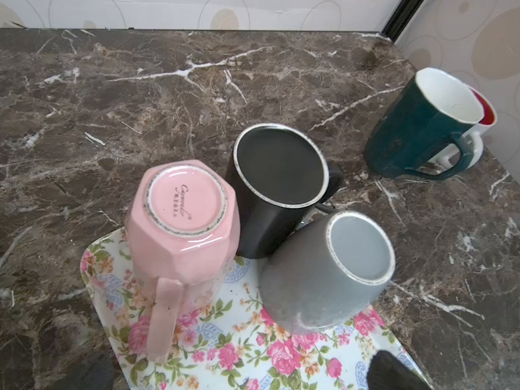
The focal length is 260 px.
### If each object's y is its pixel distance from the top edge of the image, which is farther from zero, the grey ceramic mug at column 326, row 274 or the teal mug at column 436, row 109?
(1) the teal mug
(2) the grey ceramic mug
(2)

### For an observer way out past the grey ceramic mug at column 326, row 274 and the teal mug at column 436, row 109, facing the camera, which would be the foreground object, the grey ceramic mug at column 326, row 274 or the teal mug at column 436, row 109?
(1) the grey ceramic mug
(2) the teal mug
(2)

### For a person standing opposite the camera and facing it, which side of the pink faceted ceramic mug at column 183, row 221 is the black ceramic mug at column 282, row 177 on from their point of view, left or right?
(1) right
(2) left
(2)

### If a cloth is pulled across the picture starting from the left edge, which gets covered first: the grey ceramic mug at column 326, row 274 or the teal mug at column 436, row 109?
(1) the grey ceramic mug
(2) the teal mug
(1)

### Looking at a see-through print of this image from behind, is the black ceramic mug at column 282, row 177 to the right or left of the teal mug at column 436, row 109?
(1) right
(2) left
(1)

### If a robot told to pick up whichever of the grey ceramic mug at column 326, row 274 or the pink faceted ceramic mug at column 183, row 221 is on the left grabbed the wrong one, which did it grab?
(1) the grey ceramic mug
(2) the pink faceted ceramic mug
(1)

